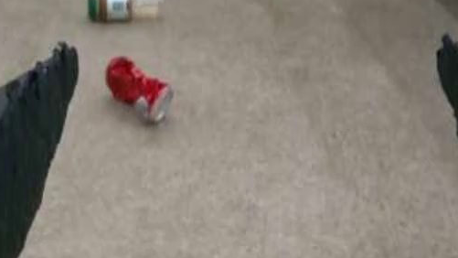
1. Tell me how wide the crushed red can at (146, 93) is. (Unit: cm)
Approx. 5.5 cm.
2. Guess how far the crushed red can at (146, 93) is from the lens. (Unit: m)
Approx. 0.725 m.
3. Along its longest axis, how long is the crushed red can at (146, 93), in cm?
Approx. 12.1 cm.
